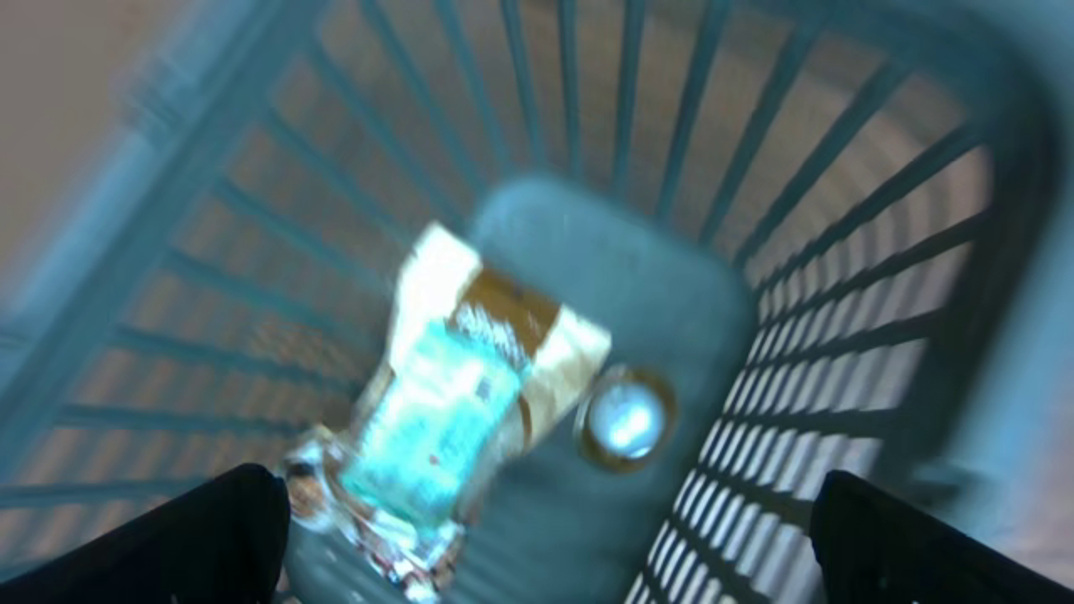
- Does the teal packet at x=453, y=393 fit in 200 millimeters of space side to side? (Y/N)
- Y
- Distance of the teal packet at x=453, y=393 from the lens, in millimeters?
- The depth is 356 millimeters.
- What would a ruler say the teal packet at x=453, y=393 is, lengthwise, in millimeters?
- Roughly 120 millimeters.
